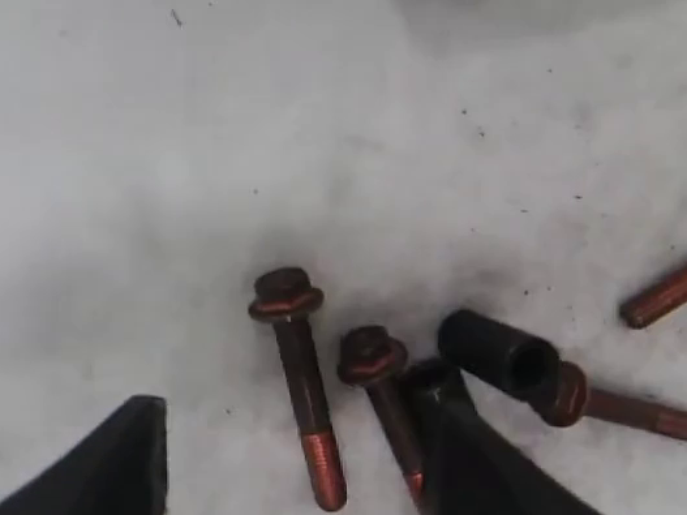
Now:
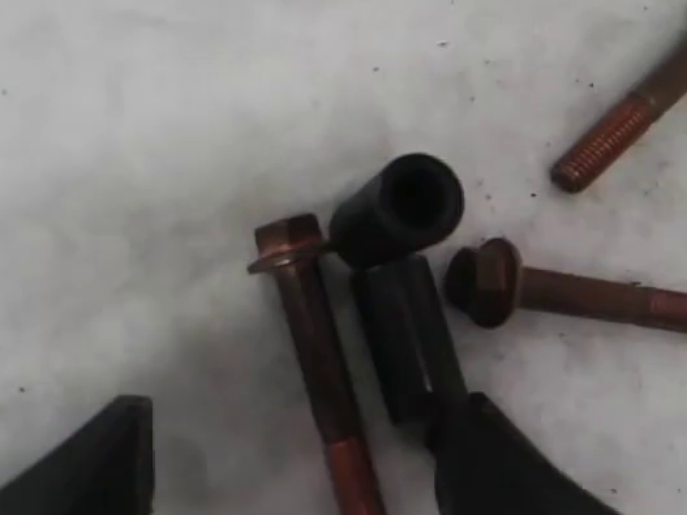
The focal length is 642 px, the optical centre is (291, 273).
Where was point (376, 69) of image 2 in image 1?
[523, 211]
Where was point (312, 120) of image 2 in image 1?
[467, 245]
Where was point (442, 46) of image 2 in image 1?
[577, 198]
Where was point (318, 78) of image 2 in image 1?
[480, 213]
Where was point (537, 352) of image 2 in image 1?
[571, 432]
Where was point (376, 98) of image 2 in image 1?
[517, 233]
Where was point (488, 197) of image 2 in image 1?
[573, 319]
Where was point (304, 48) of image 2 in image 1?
[476, 187]
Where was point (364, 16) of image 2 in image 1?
[526, 166]
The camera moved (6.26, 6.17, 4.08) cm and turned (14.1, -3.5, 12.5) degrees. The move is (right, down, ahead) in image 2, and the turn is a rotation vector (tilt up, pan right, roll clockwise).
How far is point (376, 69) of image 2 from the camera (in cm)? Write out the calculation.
Same point in image 1: (523, 211)
Lens distortion: small
Without the rotation = (523, 211) rotated by (-14.1, 3.5, -12.5) degrees = (565, 315)
Shift in y = 315 - 69 = 246 px
Pixels from centre = 315 - 273 = 42 px
Depth = (focal length × move down - pixels from centre × move ahead) / shift = (642 × 6.17 - 42 × 4.08) / 246 = (3961.14 - 171.36) / 246 = 3789.78 / 246 = 15.4 cm
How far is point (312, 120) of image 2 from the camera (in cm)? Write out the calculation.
Same point in image 1: (467, 245)
Lens distortion: small
Without the rotation = (467, 245) rotated by (-14.1, 3.5, -12.5) degrees = (519, 361)
Shift in y = 361 - 120 = 241 px
Pixels from centre = 361 - 273 = 88 px
Depth = (focal length × move down - pixels from centre × move ahead) / shift = (642 × 6.17 - 88 × 4.08) / 241 = (3961.14 - 359.04) / 241 = 3602.1 / 241 = 14.9 cm
